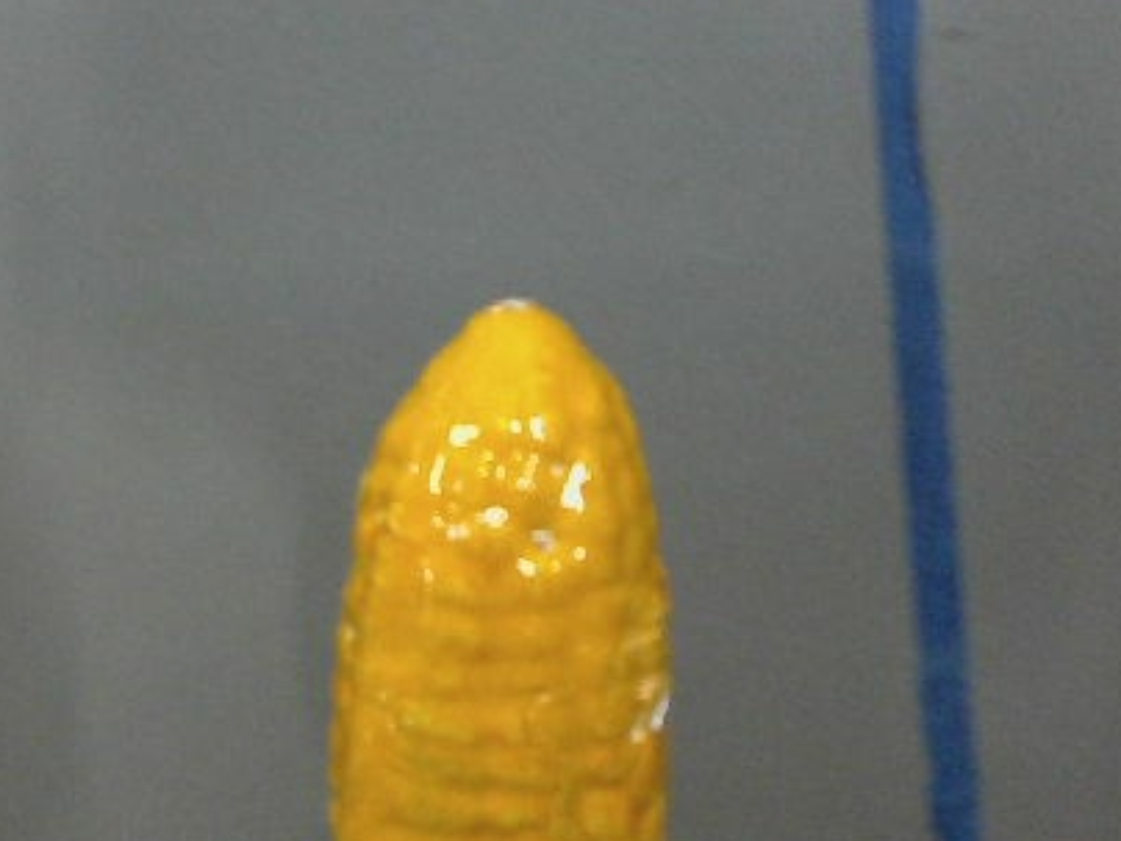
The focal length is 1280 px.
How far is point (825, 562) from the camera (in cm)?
26.3
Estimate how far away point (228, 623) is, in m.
0.284
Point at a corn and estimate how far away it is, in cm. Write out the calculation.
Location: (500, 772)
Endpoints: (345, 613), (667, 613)
Apparent size = 667 − 345 = 322 px
Real size ≈ 3.4 cm
Distance = focal length × real size ÷ apparent size = 1280 × 3.4 ÷ 322 = 13.5 cm
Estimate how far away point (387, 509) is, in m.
0.136
